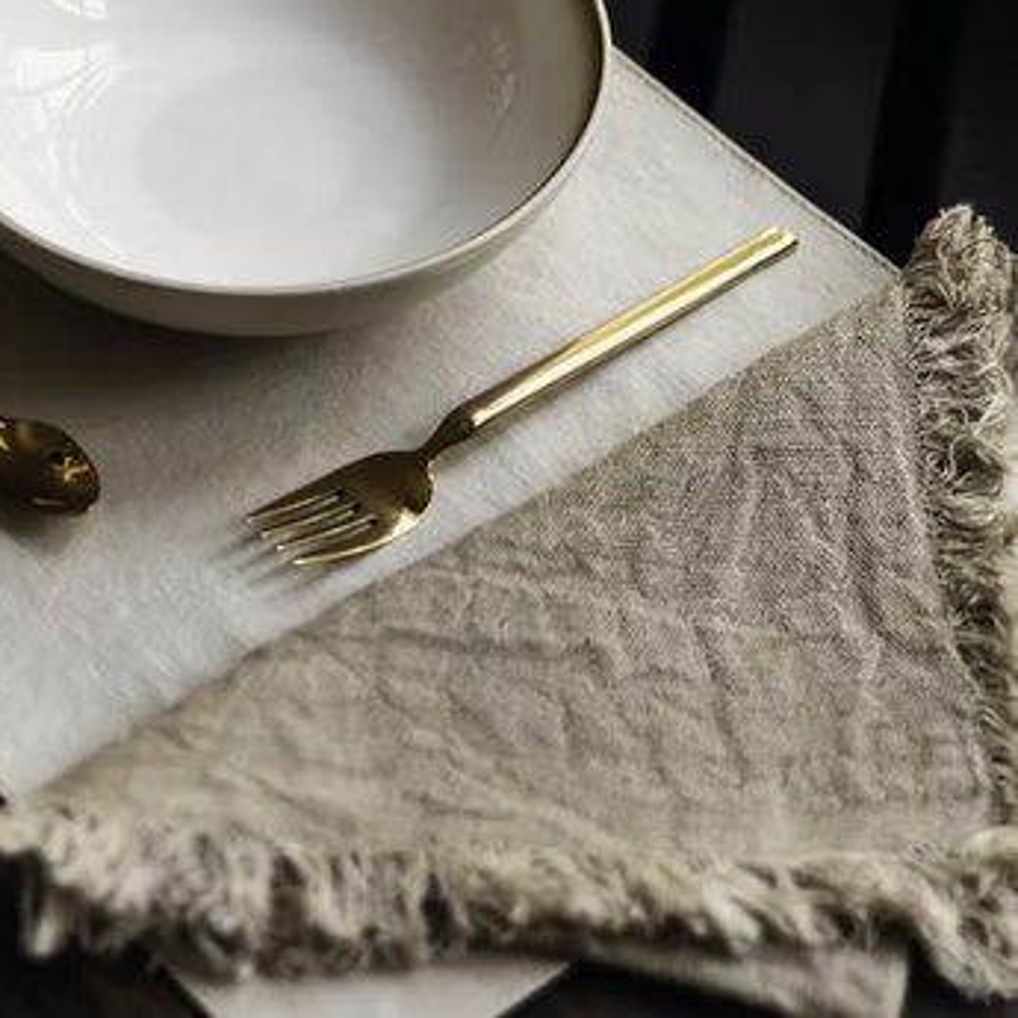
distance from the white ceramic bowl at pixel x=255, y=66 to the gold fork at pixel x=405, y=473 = 0.16 m
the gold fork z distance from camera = 1.15 m
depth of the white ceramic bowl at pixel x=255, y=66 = 1.25 m
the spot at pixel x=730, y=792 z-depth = 1.07 m
